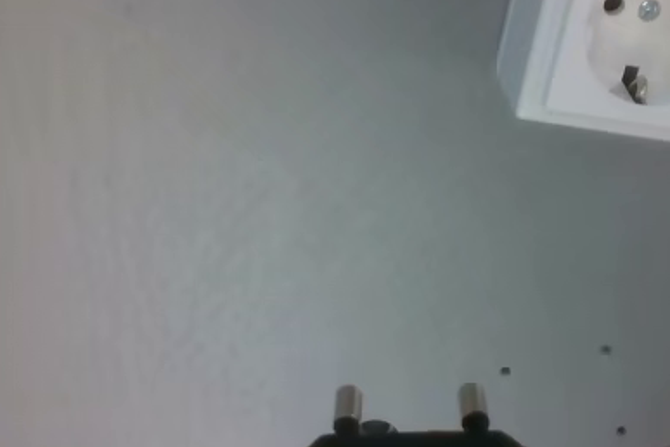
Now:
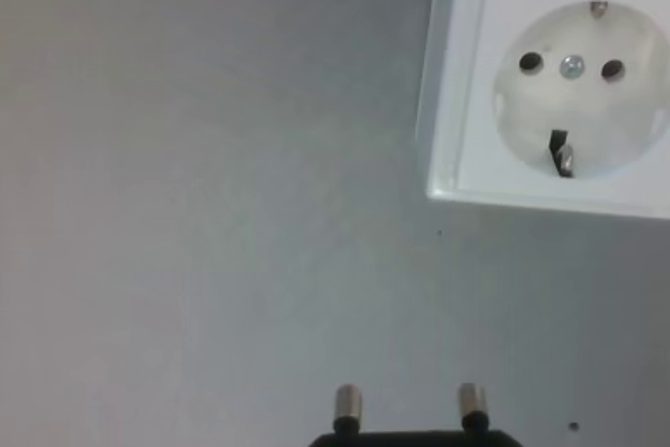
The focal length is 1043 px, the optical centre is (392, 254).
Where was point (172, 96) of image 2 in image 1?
[281, 22]
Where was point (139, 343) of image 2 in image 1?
[225, 250]
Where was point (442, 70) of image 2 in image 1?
[541, 2]
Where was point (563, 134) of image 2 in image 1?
[635, 69]
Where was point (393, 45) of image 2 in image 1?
out of view
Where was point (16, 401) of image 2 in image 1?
[108, 297]
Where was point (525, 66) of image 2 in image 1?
[608, 7]
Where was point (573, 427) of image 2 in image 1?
[606, 350]
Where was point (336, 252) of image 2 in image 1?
[411, 175]
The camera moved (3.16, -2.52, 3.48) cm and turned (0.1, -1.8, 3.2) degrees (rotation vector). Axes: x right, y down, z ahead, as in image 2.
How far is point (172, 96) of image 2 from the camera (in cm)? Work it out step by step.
Match in image 1: (281, 22)
Lens distortion: small
Without the rotation = (281, 22) rotated by (-0.1, 1.8, -3.2) degrees = (301, 30)
Disparity in x = 301 - 172 = 129 px
Pixels from centre = 301 - 392 = -91 px
Depth = (focal length × move right - pixels from centre × move ahead) / disparity = (1043 × 3.16 - (-91) × 3.48) / 129 = (3295.88 - (-316.68)) / 129 = 3612.56 / 129 = 28.0 cm
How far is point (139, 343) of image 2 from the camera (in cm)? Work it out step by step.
Match in image 1: (225, 250)
Lens distortion: small
Without the rotation = (225, 250) rotated by (-0.1, 1.8, -3.2) degrees = (259, 260)
Disparity in x = 259 - 139 = 120 px
Pixels from centre = 259 - 392 = -133 px
Depth = (focal length × move right - pixels from centre × move ahead) / disparity = (1043 × 3.16 - (-133) × 3.48) / 120 = (3295.88 - (-462.84)) / 120 = 3758.72 / 120 = 31.3 cm
